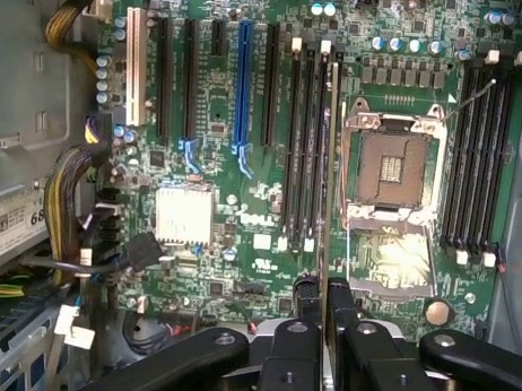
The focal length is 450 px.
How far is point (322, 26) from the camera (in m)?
0.323
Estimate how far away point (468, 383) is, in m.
0.094
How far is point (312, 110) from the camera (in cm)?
33.3
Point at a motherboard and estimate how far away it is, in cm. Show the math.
Location: (236, 67)
Endpoints: (113, 140), (516, 140)
Span in the image = 516 - 113 = 403 px
True span ~ 30.3 cm
Distance from the camera = focal length * true span / span in the image = 450 * 30.3 / 403 = 33.8 cm
